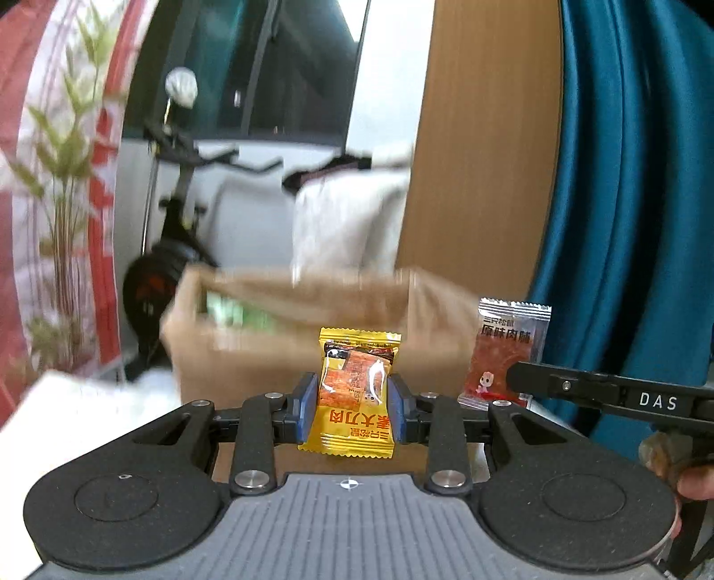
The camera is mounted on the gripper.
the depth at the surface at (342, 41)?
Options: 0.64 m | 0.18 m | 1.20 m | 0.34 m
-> 1.20 m
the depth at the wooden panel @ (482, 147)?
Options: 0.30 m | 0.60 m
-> 0.60 m
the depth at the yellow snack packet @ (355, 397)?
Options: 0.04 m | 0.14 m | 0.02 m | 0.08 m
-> 0.14 m
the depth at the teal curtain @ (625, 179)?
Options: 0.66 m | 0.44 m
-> 0.44 m
